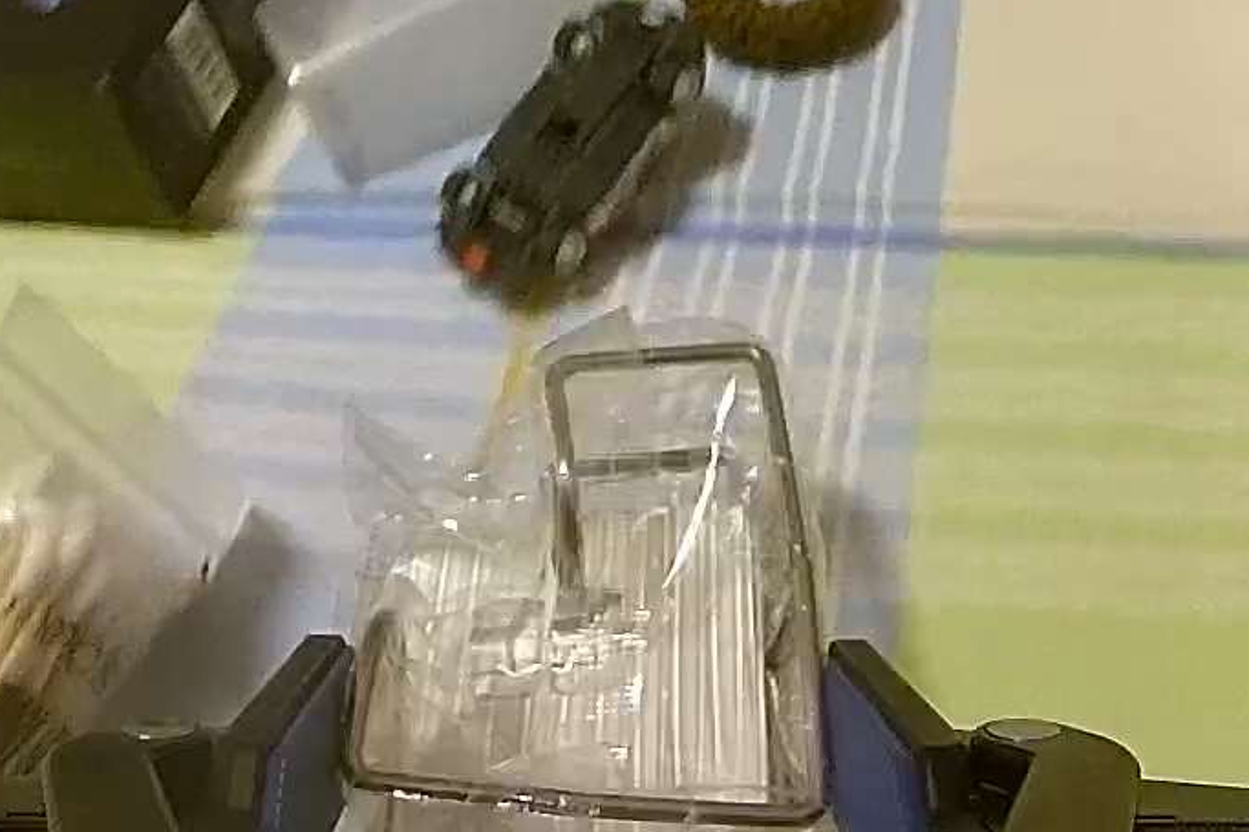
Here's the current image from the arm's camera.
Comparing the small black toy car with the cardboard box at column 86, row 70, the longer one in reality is the cardboard box.
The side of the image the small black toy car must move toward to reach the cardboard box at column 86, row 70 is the left.
